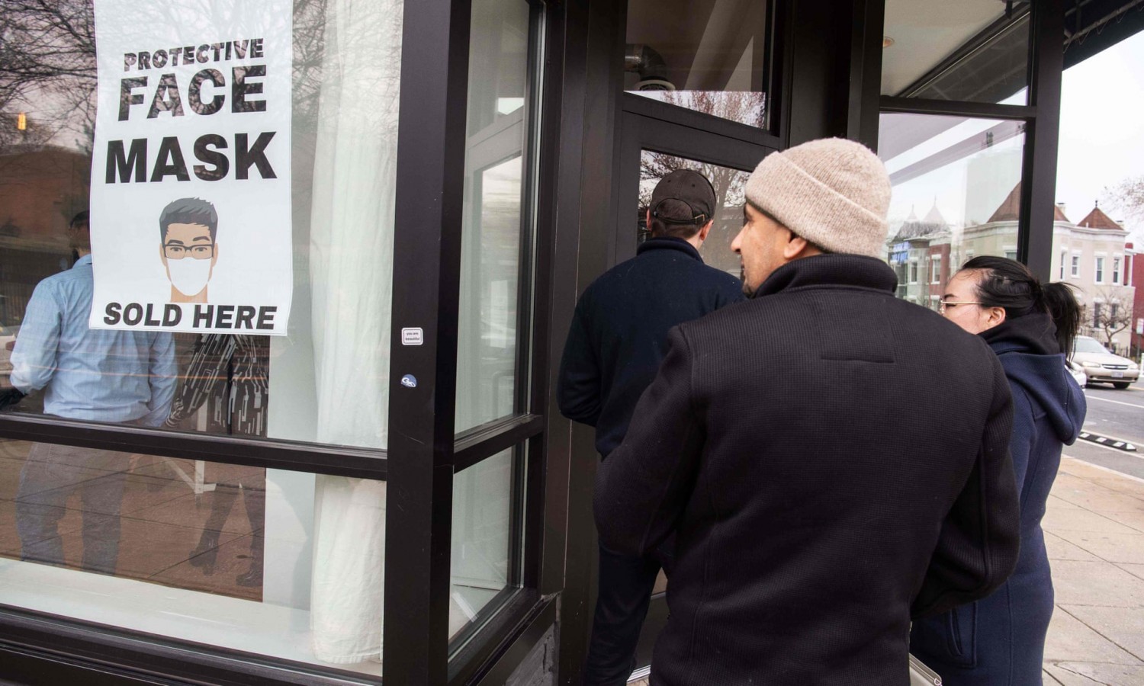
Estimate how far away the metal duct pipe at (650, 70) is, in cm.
335.7
